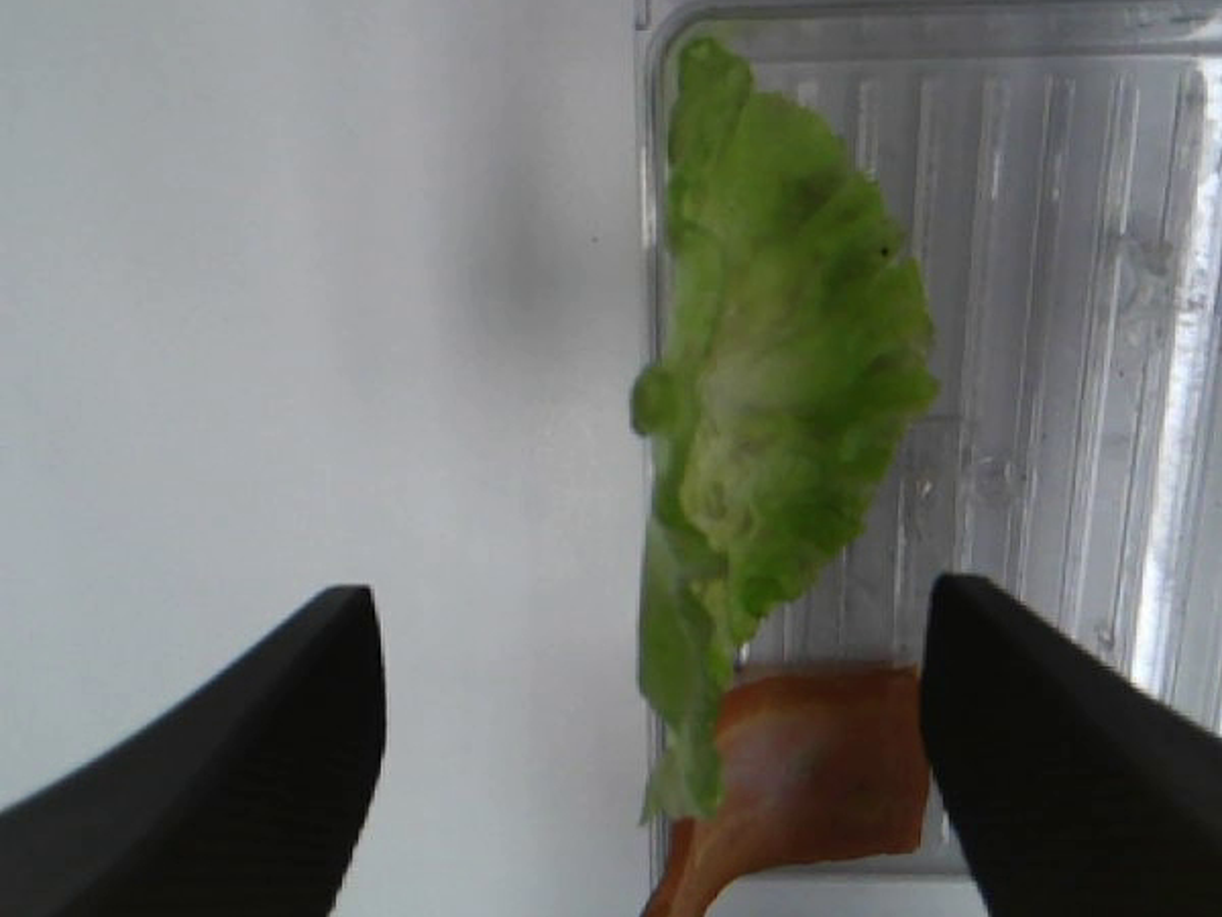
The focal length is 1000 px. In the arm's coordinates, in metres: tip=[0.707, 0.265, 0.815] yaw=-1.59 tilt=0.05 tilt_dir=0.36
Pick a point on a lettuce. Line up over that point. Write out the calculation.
Lettuce: at (781, 396)
Going straight down, the gripper lands at: (649, 418)
Gap right in the picture ≈ 0.025 m
Gap up in the picture ≈ 0.008 m
Picture right, in the arm's axes = (cos(yaw), sin(yaw)) = (cos(-1.59), sin(-1.59)) = (-0.019, -1.000)
Picture up, in the arm's axes = (-sin(yaw), cos(yaw)) = (1.000, -0.019)
Move = gap right × picture right + gap up × picture up = 0.025 × (-0.019, -1.000) + 0.008 × (1.000, -0.019) = (0.008, -0.025) m
Target = tip + move = (0.707, 0.265) + (0.008, -0.025) = (0.715, 0.240) m
Length of the move = √(0.008² + (-0.025)²) = 0.026 m
Lined up before the move (within 0.02 m)? 0.026 ≥ 0.02, so no
